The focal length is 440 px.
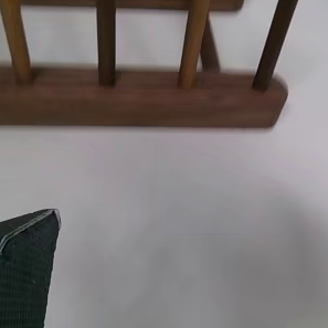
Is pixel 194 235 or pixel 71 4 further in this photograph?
pixel 71 4

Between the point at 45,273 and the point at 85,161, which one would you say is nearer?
the point at 45,273

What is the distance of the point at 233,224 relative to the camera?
0.592ft

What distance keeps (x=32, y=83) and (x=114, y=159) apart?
2.02 inches

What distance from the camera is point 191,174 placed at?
19.7cm

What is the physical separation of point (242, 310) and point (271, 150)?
8.4 centimetres

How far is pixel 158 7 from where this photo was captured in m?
0.268

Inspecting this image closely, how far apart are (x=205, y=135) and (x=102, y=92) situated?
0.173ft

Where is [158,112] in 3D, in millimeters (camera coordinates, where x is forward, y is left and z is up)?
(202, 3, 23)

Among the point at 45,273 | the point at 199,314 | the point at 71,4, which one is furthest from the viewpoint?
the point at 71,4

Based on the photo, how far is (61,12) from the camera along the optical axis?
0.263 meters

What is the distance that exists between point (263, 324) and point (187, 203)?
2.31 inches

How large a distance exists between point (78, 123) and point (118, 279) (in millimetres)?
80

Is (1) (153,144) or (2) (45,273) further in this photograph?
(1) (153,144)

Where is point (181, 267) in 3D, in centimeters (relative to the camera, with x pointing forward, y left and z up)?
(16.6, -0.7, -4.0)

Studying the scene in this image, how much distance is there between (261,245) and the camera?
0.173m

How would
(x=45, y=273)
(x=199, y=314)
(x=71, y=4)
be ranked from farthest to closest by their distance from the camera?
(x=71, y=4) > (x=199, y=314) > (x=45, y=273)

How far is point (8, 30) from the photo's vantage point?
183mm

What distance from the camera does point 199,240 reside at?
0.573 ft

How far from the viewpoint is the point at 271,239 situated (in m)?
0.175

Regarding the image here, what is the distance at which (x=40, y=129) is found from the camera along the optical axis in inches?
8.08

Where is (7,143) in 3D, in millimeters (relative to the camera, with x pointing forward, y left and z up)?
(199, 71, 9)
